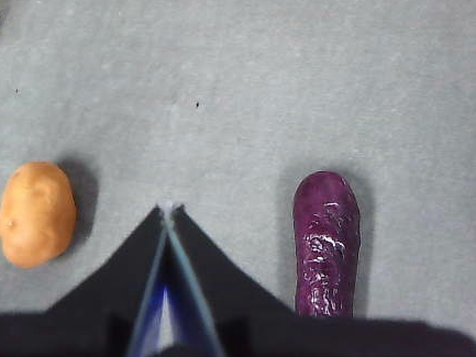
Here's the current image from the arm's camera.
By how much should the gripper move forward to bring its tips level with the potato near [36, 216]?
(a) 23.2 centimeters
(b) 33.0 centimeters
(a)
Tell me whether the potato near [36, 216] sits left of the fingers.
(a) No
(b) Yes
(b)
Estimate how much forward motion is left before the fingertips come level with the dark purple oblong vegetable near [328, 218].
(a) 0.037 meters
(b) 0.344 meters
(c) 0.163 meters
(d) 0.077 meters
(c)
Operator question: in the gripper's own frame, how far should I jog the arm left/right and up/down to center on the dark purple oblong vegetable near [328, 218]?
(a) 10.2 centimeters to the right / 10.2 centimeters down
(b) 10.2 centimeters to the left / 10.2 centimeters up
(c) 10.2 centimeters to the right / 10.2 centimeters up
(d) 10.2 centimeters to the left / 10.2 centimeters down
(a)
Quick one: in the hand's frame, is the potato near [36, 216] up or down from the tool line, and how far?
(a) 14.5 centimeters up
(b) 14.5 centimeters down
(b)
